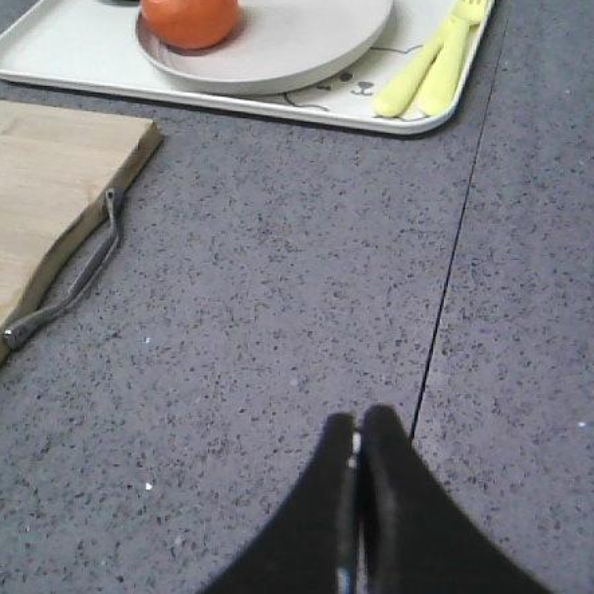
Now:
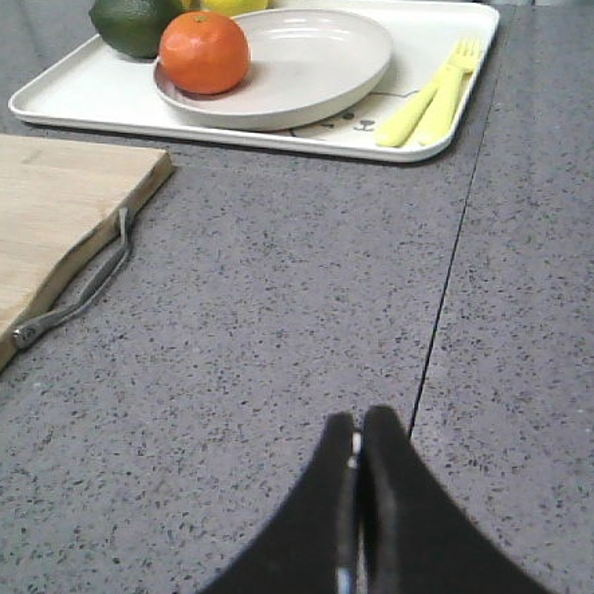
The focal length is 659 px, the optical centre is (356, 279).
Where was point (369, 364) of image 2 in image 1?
[368, 369]
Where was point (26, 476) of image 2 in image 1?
[27, 488]
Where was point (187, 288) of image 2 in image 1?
[180, 281]
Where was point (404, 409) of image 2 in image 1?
[404, 419]
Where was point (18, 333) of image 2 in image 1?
[9, 333]
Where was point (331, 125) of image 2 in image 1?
[328, 87]
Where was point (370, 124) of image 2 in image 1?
[369, 86]
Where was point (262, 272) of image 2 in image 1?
[257, 263]
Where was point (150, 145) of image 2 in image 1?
[136, 110]
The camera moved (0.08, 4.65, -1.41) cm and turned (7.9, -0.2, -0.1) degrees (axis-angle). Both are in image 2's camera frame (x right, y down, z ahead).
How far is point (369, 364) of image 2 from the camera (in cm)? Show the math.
In image 1: (368, 369)
Lens distortion: small
With the camera's turn undone = (368, 369) rotated by (-7.9, 0.2, 0.1) degrees = (370, 464)
Disparity in y = 464 - 364 = 100 px
Pixels from centre = 464 - 279 = 185 px
Depth = (focal length * move down - pixels from centre * move ahead) / disparity = (659 * 4.65 - 185 * (-1.41)) / 100 = (3064.35 - (-260.85)) / 100 = 3325.2 / 100 = 33.3 cm
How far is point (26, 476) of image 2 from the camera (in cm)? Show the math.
In image 1: (27, 488)
Lens distortion: small
With the camera's turn undone = (27, 488) rotated by (-7.9, 0.2, 0.1) degrees = (11, 592)
Disparity in y = 592 - 476 = 116 px
Pixels from centre = 592 - 279 = 313 px
Depth = (focal length * move down - pixels from centre * move ahead) / disparity = (659 * 4.65 - 313 * (-1.41)) / 116 = (3064.35 - (-441.33)) / 116 = 3505.68 / 116 = 30.2 cm
